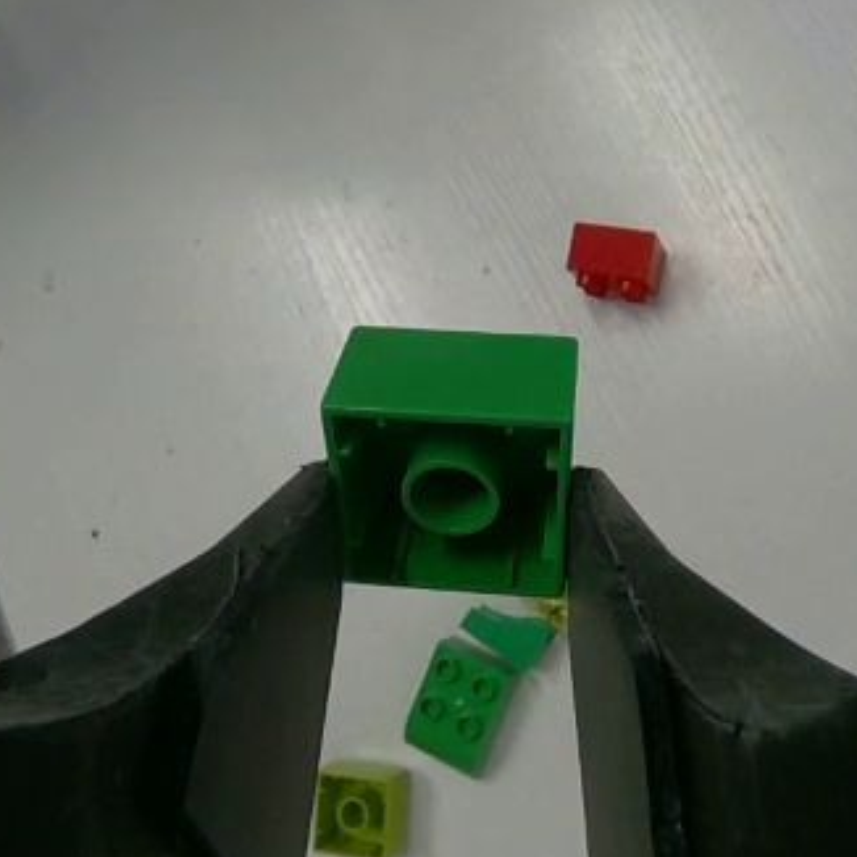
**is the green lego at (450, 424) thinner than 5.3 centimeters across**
Yes

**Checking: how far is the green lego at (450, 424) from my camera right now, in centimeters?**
The green lego at (450, 424) lies at roughly 13.6 centimeters from the camera.

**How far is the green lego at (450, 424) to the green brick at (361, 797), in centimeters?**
In the real scene, the green lego at (450, 424) and the green brick at (361, 797) are separated by 31.5 centimeters, point to point.

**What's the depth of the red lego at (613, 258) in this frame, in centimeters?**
Seen from the camera, the red lego at (613, 258) lies at a depth of 39.0 centimeters.

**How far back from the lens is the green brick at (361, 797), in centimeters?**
The camera sees the green brick at (361, 797) at a depth of 40.2 centimeters.

